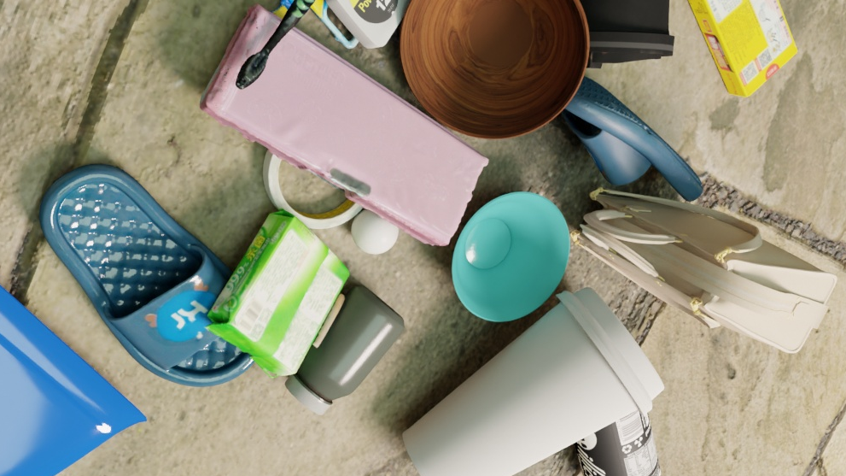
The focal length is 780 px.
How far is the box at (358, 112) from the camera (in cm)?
61.8
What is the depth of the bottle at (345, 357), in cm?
67.8
